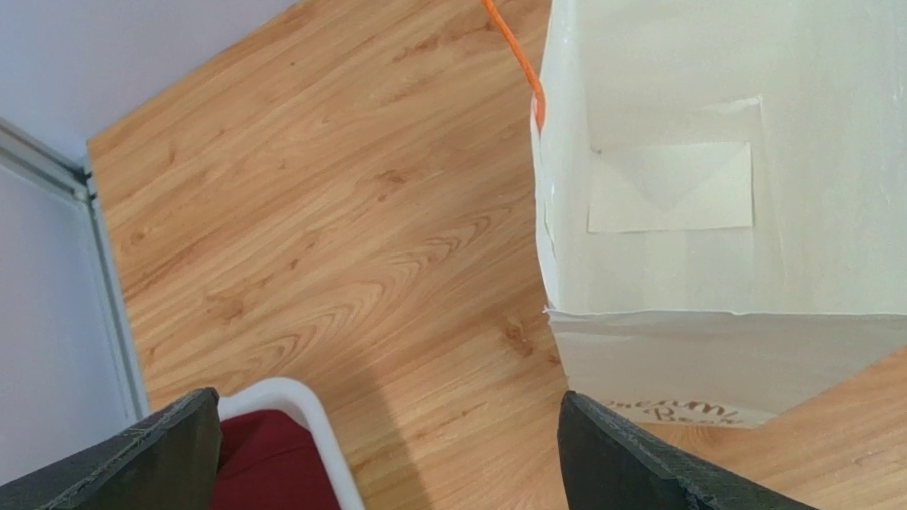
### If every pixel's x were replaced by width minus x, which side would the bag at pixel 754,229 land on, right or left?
left

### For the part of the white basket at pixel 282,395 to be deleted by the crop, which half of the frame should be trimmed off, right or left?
left

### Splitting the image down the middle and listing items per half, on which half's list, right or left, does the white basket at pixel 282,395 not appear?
right

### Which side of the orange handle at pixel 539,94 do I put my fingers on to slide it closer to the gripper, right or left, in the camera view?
right

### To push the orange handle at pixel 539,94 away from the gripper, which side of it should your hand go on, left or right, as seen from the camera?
left

